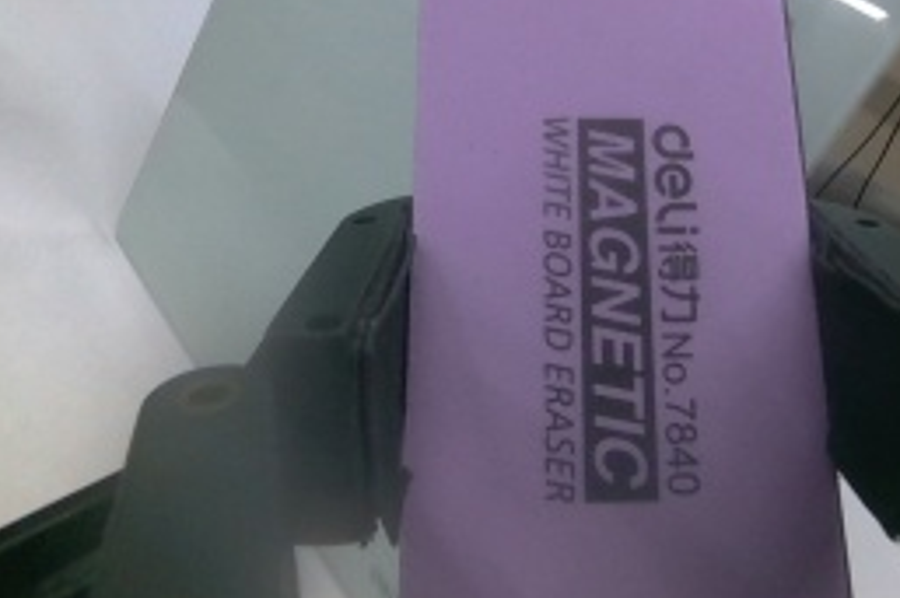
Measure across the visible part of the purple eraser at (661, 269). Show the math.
Physical size ~ 4.6 cm
Edges: (414, 269), (807, 269)
Apparent size = 807 - 414 = 393 px
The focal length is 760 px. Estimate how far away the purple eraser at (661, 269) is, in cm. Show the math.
Depth = focal length * physical size / apparent size = 760 * 4.6 / 393 = 8.9 cm
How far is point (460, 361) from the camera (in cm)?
8.8
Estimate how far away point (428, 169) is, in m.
0.093
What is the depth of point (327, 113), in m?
0.239
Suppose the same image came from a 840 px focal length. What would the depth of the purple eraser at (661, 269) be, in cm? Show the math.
Depth = focal length * physical size / apparent size = 840 * 4.6 / 393 = 9.8 cm
